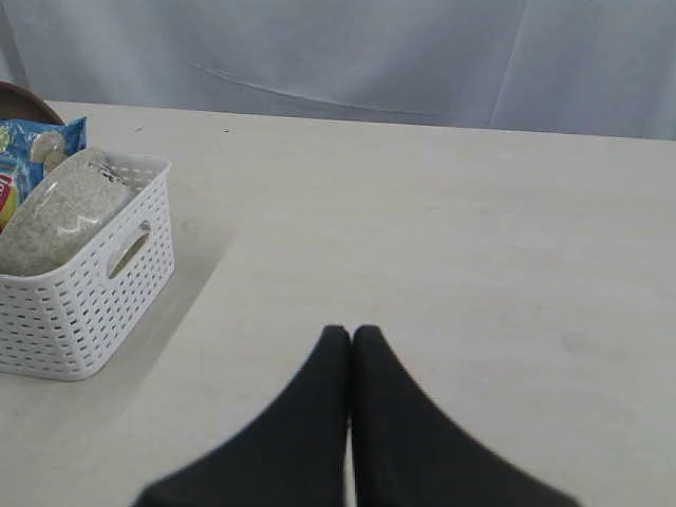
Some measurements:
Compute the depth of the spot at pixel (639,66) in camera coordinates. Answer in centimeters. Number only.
82.3
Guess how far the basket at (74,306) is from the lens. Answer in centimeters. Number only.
29.8
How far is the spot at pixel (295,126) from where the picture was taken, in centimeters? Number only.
67.0
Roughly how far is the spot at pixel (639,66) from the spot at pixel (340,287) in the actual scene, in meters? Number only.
0.696
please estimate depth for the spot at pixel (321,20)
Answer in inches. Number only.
35.4
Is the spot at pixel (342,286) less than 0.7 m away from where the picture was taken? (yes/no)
yes
